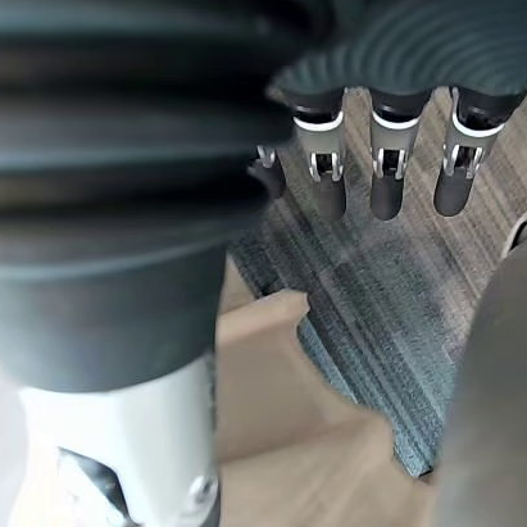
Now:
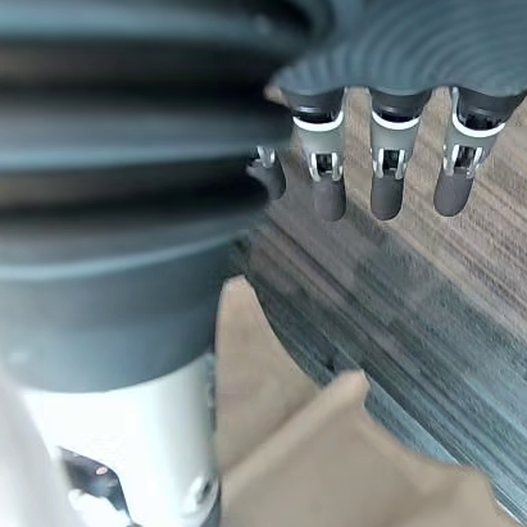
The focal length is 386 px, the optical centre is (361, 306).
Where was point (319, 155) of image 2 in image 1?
on the gripper
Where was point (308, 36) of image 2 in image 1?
on the gripper
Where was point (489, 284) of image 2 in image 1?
[446, 255]
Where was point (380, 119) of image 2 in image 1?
on the gripper
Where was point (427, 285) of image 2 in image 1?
[388, 239]
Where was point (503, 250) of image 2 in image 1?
[469, 227]
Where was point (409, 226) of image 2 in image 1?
hidden
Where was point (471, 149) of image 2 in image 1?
on the gripper
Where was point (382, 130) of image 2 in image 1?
on the gripper
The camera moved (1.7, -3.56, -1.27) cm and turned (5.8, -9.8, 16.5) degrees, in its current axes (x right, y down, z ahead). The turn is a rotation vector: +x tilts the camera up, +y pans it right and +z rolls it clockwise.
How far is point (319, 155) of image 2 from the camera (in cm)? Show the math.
Same point in image 1: it moves with the camera, so can't triangulate
Depth by eye ~ 14.6 cm
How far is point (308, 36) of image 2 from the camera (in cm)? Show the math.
Same point in image 1: it moves with the camera, so can't triangulate
Depth by eye ~ 5.5 cm
